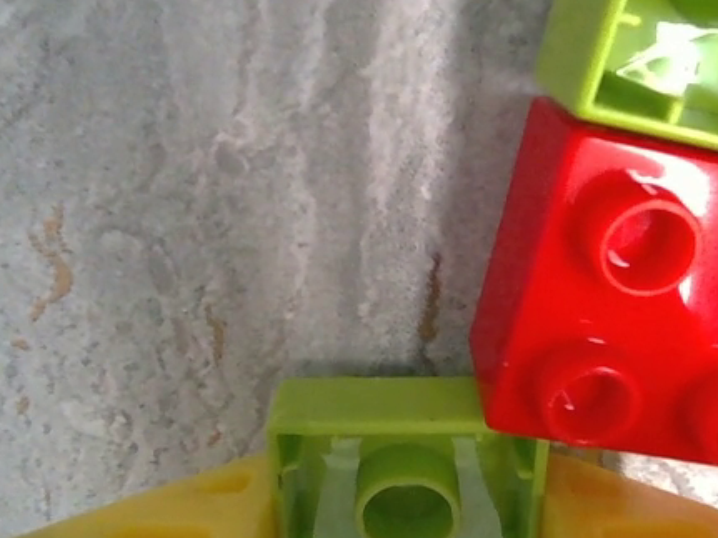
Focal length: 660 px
The distance between the lens and the spot at <373, 217> is 7.8 cm.
The distance between the lens and the spot at <252, 0> is 6.9 cm.
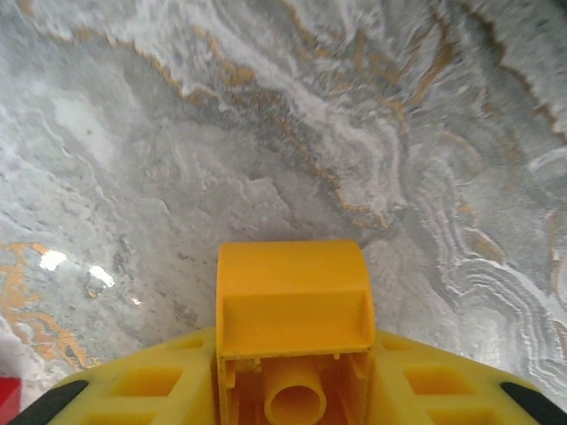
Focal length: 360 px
The distance between the lens and the spot at <130, 382> is 6.8 cm.
The distance between the lens and the spot at <61, 316> is 8.9 cm.
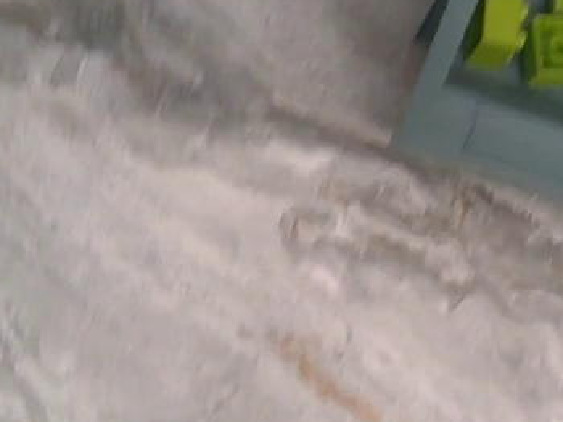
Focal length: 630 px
The distance between the lens and the spot at <317, 284> is 32.2 cm.
The distance between the lens and the spot at <491, 332> is 31.9 cm.
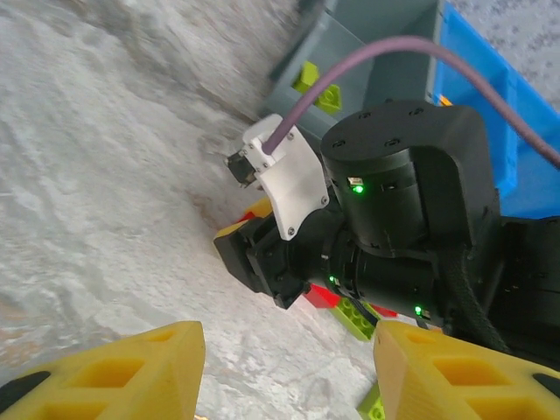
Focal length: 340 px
The distance between the lens and the spot at <312, 24> is 32.8 cm.
The distance between the lens and the spot at <480, 375> is 6.9 cm.
